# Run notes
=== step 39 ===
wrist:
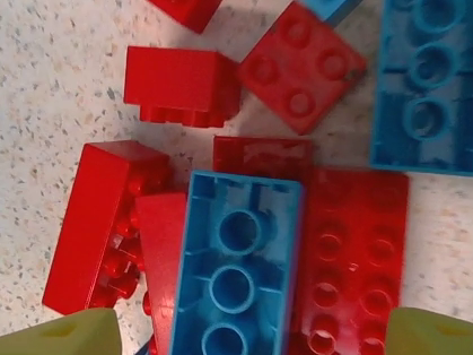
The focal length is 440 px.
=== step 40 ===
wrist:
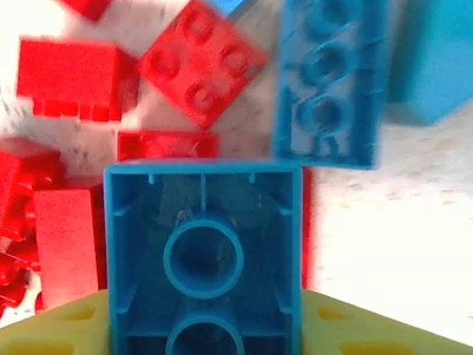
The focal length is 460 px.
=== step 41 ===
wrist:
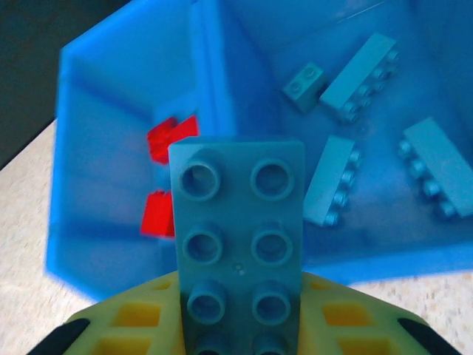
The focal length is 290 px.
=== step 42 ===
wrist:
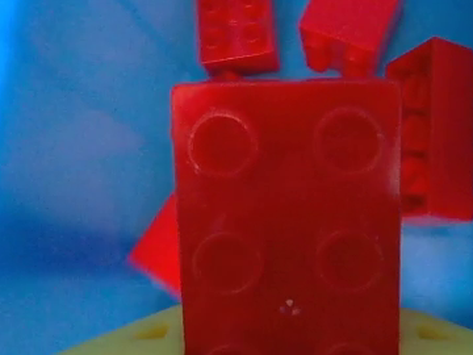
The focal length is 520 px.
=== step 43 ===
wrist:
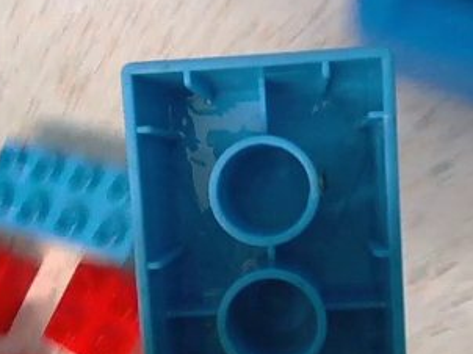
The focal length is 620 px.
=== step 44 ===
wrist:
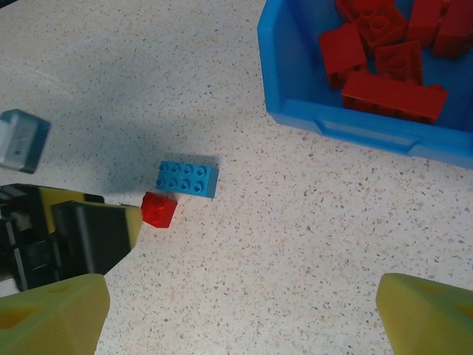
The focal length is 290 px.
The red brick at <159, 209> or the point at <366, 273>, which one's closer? point at <366, 273>
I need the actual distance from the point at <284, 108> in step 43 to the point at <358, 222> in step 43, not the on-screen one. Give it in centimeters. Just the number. 1.9
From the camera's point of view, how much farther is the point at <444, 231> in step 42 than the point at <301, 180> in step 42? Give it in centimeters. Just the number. 12.9
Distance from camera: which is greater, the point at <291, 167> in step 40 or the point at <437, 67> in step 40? point at <437, 67> in step 40
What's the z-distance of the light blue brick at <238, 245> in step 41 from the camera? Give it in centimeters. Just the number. 6.9
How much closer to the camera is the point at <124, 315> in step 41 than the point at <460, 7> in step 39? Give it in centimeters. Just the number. 5.8
